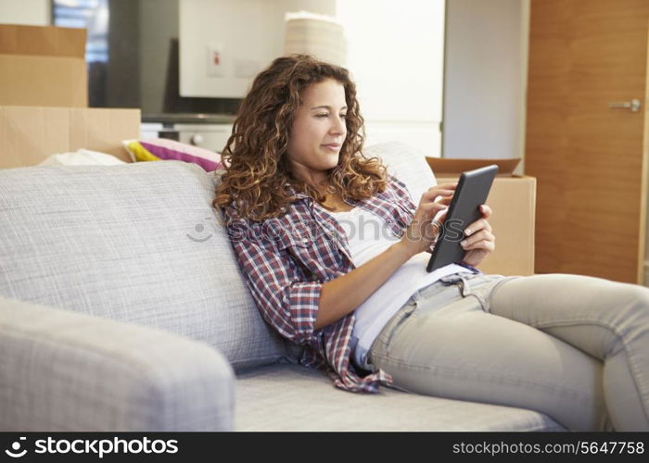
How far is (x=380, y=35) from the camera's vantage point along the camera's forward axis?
4.01 m

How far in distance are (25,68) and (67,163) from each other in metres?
0.76

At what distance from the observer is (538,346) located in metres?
1.39

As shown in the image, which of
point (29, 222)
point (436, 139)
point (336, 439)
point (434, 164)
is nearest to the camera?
point (336, 439)

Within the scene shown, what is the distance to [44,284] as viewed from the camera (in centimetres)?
131

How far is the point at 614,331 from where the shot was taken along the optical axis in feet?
4.40

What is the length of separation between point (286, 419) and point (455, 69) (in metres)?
3.52

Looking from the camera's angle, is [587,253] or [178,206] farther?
[587,253]

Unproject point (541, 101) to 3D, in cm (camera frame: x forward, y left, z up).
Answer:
(482, -125, 75)

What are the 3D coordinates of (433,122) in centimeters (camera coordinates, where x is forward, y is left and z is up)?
(436, -56, 56)

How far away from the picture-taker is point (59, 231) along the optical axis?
4.50ft

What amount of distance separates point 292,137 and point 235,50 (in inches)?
101

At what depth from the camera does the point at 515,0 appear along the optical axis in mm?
4676

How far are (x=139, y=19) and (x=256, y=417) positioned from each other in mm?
2982

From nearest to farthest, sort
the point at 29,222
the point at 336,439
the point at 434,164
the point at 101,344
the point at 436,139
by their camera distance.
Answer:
the point at 101,344 → the point at 336,439 → the point at 29,222 → the point at 434,164 → the point at 436,139

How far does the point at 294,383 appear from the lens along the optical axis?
1456 millimetres

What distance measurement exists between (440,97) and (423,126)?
19cm

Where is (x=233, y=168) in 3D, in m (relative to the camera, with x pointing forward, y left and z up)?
(1.69, 0.18, 0.13)

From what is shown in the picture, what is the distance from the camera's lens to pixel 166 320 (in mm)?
1392

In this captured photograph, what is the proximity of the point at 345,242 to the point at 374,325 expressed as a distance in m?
0.18

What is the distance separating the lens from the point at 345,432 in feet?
3.76

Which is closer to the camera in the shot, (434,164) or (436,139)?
(434,164)

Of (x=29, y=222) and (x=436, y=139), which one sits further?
(x=436, y=139)
